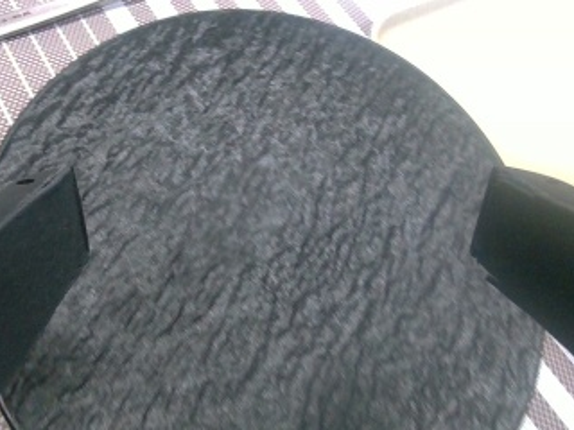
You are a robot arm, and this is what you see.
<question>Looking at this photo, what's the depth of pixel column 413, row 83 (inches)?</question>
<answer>Approximately 7.5 inches.</answer>
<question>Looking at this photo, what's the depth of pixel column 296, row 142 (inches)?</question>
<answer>Approximately 6.8 inches.</answer>
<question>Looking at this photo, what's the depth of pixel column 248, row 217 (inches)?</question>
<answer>Approximately 6.1 inches.</answer>
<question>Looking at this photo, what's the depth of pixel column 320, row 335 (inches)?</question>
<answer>Approximately 5.5 inches.</answer>
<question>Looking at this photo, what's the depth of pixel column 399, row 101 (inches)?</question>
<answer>Approximately 7.4 inches.</answer>
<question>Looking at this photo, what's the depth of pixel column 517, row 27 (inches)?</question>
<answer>Approximately 10.0 inches.</answer>
